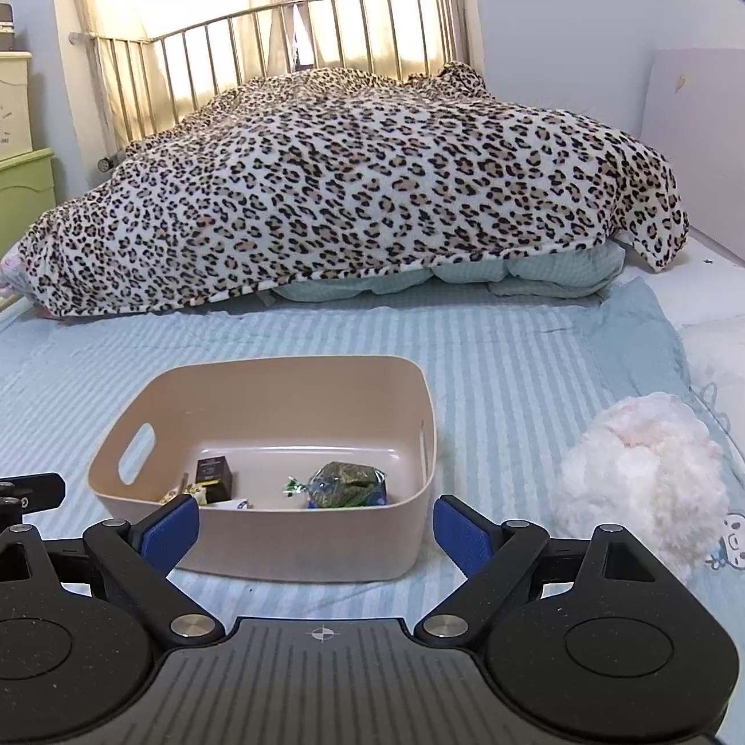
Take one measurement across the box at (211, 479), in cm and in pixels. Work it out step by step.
Real size ≈ 4.2 cm
Endpoints: (195, 482), (233, 477)
Size in the image = sqrt((233 - 195)^2 + (482 - 477)^2) = 38 px
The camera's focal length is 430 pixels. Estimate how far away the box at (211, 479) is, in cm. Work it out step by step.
Distance from the camera = focal length * real size / size in the image = 430 * 4.2 / 38 = 47.5 cm
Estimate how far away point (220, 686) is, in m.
0.045
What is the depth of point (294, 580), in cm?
34.9
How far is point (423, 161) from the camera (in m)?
0.599
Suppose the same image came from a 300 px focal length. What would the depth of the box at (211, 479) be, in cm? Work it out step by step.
Distance from the camera = focal length * real size / size in the image = 300 * 4.2 / 38 = 33.2 cm
